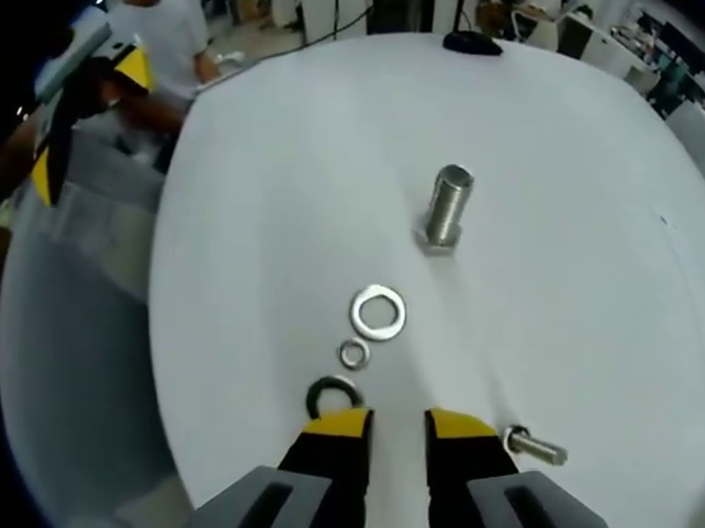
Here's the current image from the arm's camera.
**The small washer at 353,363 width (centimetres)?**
1.9 centimetres.

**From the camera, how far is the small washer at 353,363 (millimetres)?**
157 millimetres.

